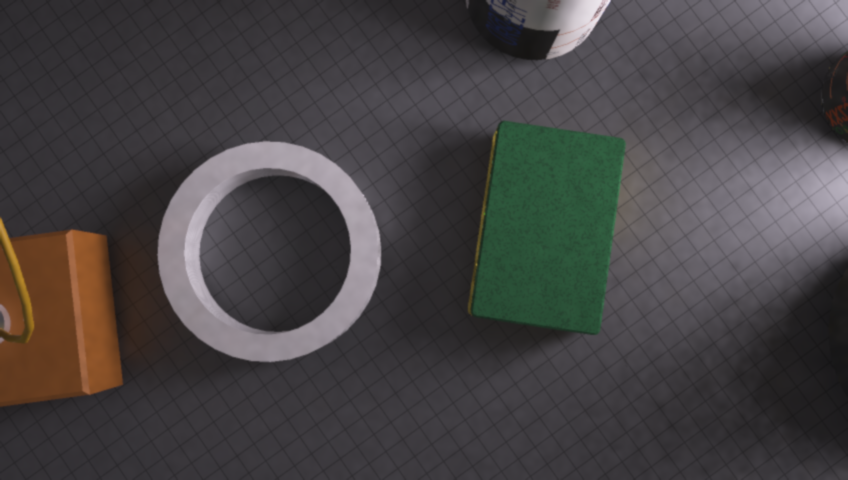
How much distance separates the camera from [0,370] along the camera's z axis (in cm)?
35.6

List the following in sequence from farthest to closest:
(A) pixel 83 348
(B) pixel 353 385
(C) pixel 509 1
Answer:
(B) pixel 353 385
(A) pixel 83 348
(C) pixel 509 1

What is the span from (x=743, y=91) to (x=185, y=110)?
273mm

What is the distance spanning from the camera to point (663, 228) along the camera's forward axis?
40.0 centimetres

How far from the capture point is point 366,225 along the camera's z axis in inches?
14.86

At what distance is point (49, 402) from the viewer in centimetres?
39.7

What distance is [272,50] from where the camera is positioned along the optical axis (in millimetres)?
407

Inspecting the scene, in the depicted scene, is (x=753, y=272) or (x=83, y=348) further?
(x=753, y=272)

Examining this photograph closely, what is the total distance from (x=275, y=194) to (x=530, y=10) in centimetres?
15.2

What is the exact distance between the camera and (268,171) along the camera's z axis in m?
0.390

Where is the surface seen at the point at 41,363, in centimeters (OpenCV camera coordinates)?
(-16.5, 5.3, 35.6)

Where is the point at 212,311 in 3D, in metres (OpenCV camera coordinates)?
(-0.097, 0.033, 0.380)

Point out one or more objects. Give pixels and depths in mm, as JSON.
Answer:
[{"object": "sponge", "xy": [547, 227], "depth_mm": 369}]

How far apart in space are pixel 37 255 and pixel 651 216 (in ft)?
0.923

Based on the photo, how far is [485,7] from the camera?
0.363 m

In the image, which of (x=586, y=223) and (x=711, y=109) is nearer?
(x=586, y=223)

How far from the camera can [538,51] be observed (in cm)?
38.5

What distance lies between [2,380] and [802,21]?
0.406 metres
